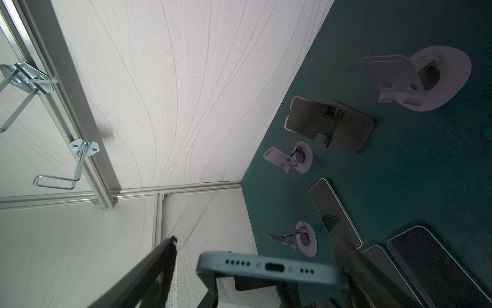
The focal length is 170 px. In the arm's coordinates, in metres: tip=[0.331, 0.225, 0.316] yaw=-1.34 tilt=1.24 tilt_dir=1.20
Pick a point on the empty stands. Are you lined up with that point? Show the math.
Empty stands: pixel (327, 120)
Where the gripper would land, going straight down: (476, 200)
Error right in the image ≈ -0.150 m
Error up in the image ≈ 0.121 m
Image right, in the arm's axes = (cos(yaw), sin(yaw)) = (cos(-1.34), sin(-1.34)) = (0.229, -0.973)
Image up, in the arm's axes = (-sin(yaw), cos(yaw)) = (0.973, 0.229)
Move = error right × image right + error up × image up = -0.150 × (0.229, -0.973) + 0.121 × (0.973, 0.229) = (0.083, 0.174) m
Goal = tip + move = (0.331, 0.225) + (0.083, 0.174) = (0.414, 0.399) m
Length of the move = √(0.083² + 0.174²) = 0.193 m
Lined up (within 0.02 m)? 0.193 ≥ 0.02, so no
